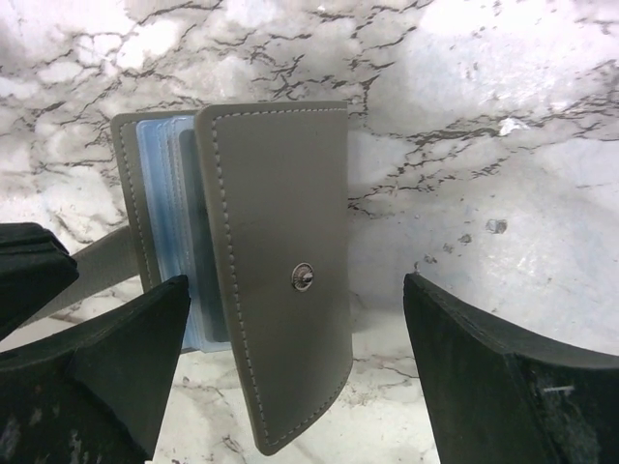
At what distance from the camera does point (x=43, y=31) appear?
16.7 centimeters
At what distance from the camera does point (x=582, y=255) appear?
14.3 centimeters
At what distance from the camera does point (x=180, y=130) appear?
11.8 centimeters
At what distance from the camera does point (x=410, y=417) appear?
18.3 centimeters
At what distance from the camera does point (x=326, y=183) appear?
13.2 centimeters
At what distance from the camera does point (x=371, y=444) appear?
19.4 centimeters
